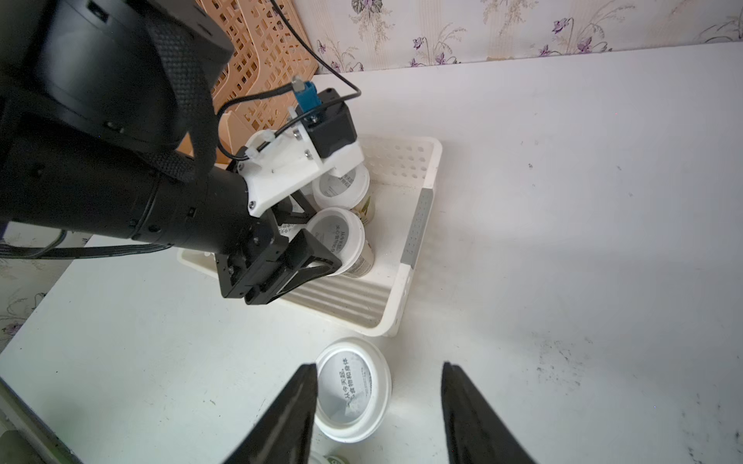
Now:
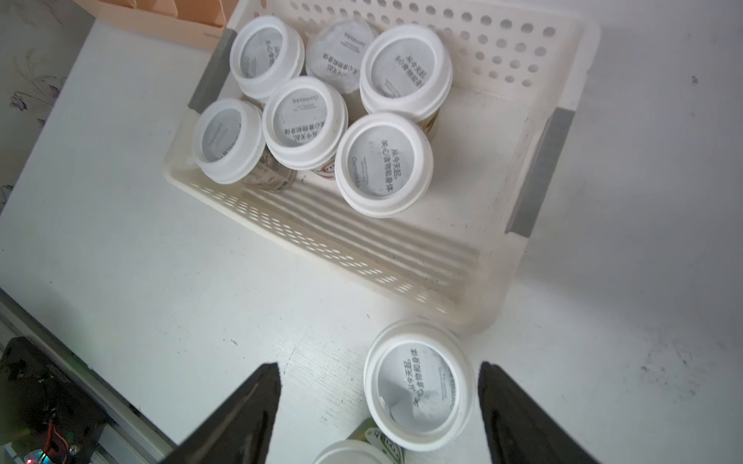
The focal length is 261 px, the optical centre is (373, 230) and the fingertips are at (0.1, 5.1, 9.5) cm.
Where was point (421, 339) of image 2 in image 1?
[346, 346]
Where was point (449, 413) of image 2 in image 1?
[368, 402]
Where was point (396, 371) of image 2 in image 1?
[335, 383]
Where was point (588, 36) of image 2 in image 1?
[435, 148]
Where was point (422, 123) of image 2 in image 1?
[355, 209]
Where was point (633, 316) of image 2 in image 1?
[523, 327]
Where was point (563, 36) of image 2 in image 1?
[427, 150]
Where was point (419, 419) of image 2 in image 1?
[349, 416]
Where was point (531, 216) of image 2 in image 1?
[415, 252]
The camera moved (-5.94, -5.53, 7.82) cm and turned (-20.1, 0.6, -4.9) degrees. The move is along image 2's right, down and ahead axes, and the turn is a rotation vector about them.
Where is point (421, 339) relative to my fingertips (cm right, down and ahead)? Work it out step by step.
Match in image 1: (346, 346)
Lens distortion: small
With the camera's turn undone = (346, 346) rotated by (20.1, -0.6, 4.9) degrees = (340, 245)
Shift in y = 245 - 339 = -94 px
Pixels from centre = 245 - 230 = 15 px
Depth = (focal length * move down - pixels from centre * move ahead) / shift = (261 * (-5.53) - 15 * 7.82) / (-94) = (-1443.33 - 117.3) / (-94) = -1560.63 / (-94) = 16.6 cm
Right of the camera ~ 3.0 cm
Down from the camera ~ 6.5 cm
From the fingertips = (right, down, depth) - fingertips = (3.0, 6.5, 16.6) - (0.1, 5.1, 9.5) = (2.9, 1.4, 7.1) cm
Between the fingers? no
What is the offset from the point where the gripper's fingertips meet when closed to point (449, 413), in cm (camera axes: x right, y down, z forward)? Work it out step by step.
Match in image 1: (368, 402)
Lens distortion: small
With the camera's turn undone = (368, 402) rotated by (20.1, -0.6, 4.9) degrees = (357, 291)
Shift in y = 291 - 413 = -122 px
Pixels from centre = 291 - 230 = 61 px
Depth = (focal length * move down - pixels from centre * move ahead) / shift = (261 * (-5.53) - 61 * 7.82) / (-122) = (-1443.33 - 477.02) / (-122) = -1920.35 / (-122) = 15.7 cm
Right of the camera ~ 4.5 cm
Down from the camera ~ 10.3 cm
From the fingertips = (right, down, depth) - fingertips = (4.5, 10.3, 15.7) - (0.1, 5.1, 9.5) = (4.4, 5.2, 6.2) cm
Between the fingers? no
